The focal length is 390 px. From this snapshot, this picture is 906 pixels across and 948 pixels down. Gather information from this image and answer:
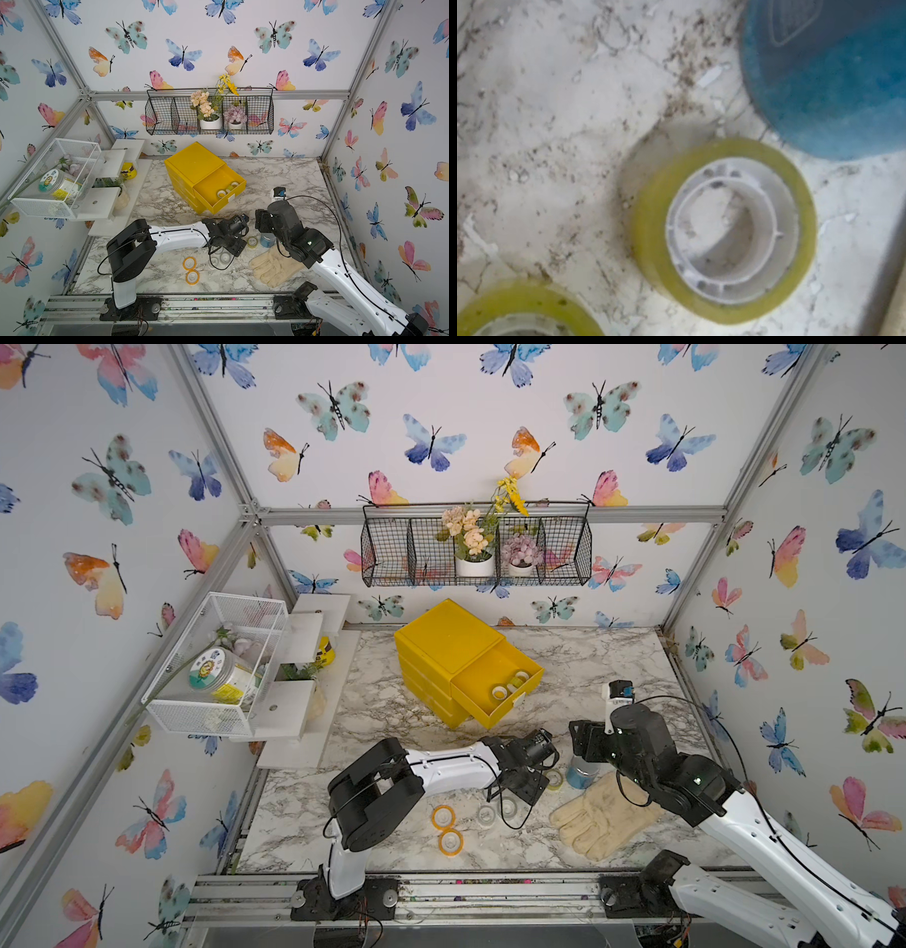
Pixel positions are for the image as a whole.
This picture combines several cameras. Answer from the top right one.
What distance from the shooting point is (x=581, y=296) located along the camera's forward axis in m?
0.110

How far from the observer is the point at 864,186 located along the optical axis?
0.148 metres

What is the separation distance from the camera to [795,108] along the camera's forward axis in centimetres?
12.3

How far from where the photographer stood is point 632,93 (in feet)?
0.404

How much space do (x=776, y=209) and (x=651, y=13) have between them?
0.065 meters

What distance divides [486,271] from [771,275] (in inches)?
3.14

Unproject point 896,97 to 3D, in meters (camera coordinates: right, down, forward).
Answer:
(0.041, -0.012, 0.101)

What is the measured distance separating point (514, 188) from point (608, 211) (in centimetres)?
2.8

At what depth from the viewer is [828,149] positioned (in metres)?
0.133

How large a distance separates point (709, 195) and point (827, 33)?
0.047 meters

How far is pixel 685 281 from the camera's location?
0.106 m

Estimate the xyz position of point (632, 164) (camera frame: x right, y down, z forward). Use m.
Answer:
(-0.015, -0.001, 0.121)

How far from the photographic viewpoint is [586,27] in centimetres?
12.0

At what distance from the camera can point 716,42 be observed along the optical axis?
0.441 ft

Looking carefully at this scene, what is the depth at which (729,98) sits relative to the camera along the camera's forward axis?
134 mm

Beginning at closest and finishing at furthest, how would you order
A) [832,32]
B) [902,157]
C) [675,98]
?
[832,32] < [675,98] < [902,157]

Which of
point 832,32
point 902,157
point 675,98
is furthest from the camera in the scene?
point 902,157

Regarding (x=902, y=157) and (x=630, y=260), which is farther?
(x=902, y=157)

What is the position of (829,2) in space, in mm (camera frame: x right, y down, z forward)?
(28, -31, 102)

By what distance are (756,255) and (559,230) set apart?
0.191 feet

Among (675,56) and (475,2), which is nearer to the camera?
(475,2)

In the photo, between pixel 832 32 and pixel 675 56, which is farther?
pixel 675 56

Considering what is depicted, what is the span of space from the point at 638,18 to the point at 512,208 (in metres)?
0.064
